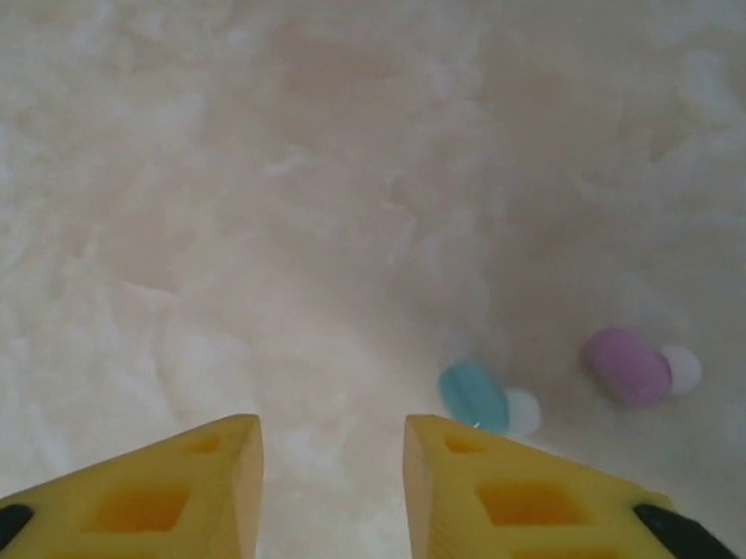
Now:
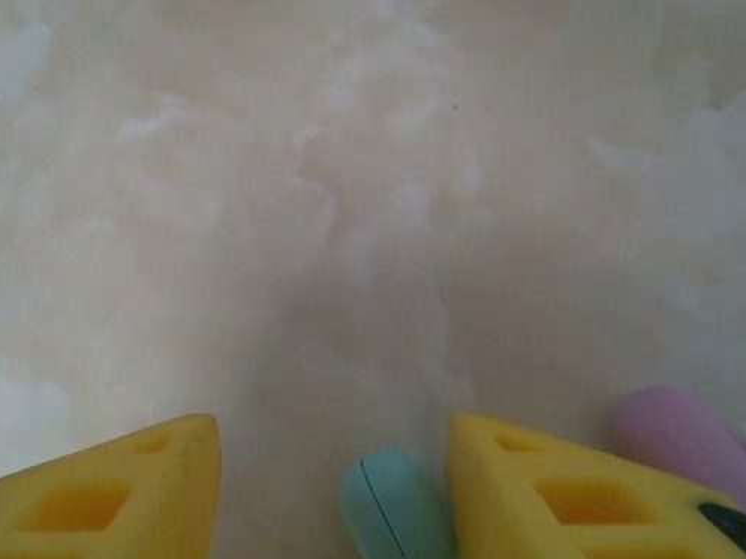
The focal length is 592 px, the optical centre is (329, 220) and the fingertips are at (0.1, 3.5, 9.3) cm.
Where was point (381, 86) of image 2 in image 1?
[441, 143]
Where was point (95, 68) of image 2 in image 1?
[238, 126]
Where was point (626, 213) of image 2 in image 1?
[597, 226]
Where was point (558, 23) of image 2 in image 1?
[556, 104]
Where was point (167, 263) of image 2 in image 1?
[304, 258]
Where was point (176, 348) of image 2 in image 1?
[315, 314]
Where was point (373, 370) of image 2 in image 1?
[444, 328]
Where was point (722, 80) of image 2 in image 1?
[657, 143]
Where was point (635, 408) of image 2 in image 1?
[598, 342]
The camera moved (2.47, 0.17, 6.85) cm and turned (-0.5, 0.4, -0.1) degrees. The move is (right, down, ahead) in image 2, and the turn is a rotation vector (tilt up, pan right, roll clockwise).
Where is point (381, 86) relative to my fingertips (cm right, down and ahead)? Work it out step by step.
In image 1: (441, 143)
Lens distortion: small
Corrected for the turn = (441, 143) rotated by (0.5, -0.4, 0.1) degrees = (437, 138)
Parallax in x = 437 − 381 = 56 px
Pixels from centre = 437 − 329 = 108 px
Depth = (focal length × move right − pixels from centre × move ahead) ÷ parallax = (592 × 2.47 − 108 × 6.85) ÷ 56 = (1462.24 − 739.8) ÷ 56 = 722.44 ÷ 56 = 12.9 cm
Right of the camera = (x − centre x) × depth ÷ focal length = (381 − 329) × 12.9 ÷ 592 = 1.1 cm
Down from the camera = (y − centre y) × depth ÷ focal length = (86 − 220) × 12.9 ÷ 592 = -2.9 cm
From the fingertips = (right, down, depth) − fingertips = (1.1, -2.9, 12.9) − (0.1, 3.5, 9.3) = (1.0, -6.4, 3.6) cm
Is that point where the fingertips would close? no
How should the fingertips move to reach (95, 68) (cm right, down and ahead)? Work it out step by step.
In image 1: (238, 126)
Lens distortion: small
Corrected for the turn = (238, 126) rotated by (0.5, -0.4, 0.1) degrees = (234, 120)
Parallax in x = 234 − 95 = 139 px
Pixels from centre = 234 − 329 = -95 px
Depth = (focal length × move right − pixels from centre × move ahead) ÷ parallax = (592 × 2.47 − (-95) × 6.85) ÷ 139 = (1462.24 − (-650.75)) ÷ 139 = 2112.99 ÷ 139 = 15.2 cm
Right of the camera = (x − centre x) × depth ÷ focal length = (95 − 329) × 15.2 ÷ 592 = -6.0 cm
Down from the camera = (y − centre y) × depth ÷ focal length = (68 − 220) × 15.2 ÷ 592 = -3.9 cm
From the fingertips = (right, down, depth) − fingertips = (-6.0, -3.9, 15.2) − (0.1, 3.5, 9.3) = (-6.1, -7.4, 5.9) cm
Is that point where the fingertips would close? no
